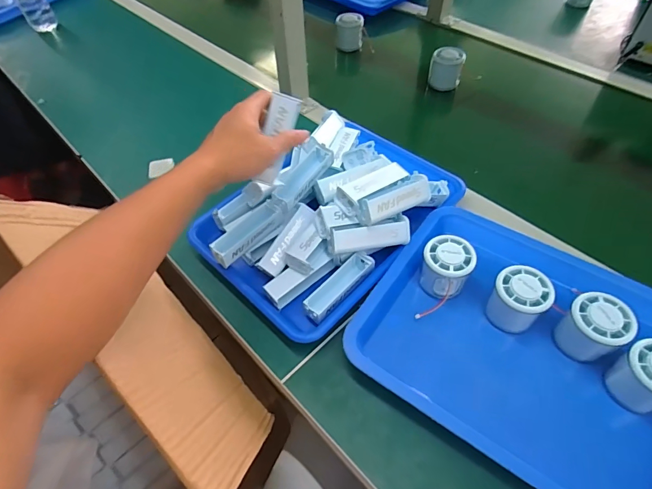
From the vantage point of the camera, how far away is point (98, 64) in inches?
38.71

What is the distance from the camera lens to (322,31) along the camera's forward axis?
3.467ft

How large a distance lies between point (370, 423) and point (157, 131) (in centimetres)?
83.3

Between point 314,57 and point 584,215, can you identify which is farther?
point 584,215

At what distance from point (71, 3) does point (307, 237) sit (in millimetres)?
1120

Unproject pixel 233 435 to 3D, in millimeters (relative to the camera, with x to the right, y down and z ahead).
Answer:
(-89, 185, 386)

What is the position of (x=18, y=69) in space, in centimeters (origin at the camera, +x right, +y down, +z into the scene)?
(-70.9, -40.3, 90.2)

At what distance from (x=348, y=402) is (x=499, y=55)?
3.056 ft

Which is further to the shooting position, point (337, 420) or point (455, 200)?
point (455, 200)

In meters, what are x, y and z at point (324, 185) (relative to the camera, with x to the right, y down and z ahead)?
(-0.002, -0.078, 0.529)

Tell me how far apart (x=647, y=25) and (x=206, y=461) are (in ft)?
3.351

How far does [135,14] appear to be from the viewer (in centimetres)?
112.7

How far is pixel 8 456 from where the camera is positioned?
21.5 centimetres

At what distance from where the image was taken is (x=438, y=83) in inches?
31.52

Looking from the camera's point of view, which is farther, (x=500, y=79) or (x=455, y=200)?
(x=500, y=79)

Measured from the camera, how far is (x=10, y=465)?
0.706 ft

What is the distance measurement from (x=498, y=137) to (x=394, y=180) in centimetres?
68.1

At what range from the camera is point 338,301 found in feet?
1.572

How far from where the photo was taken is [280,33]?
0.651m

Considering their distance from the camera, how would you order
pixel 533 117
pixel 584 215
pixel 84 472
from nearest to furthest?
pixel 84 472 → pixel 533 117 → pixel 584 215

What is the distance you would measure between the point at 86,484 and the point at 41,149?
1.029 metres

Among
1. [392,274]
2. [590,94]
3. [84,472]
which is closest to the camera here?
[392,274]

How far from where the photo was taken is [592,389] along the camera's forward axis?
0.437 metres
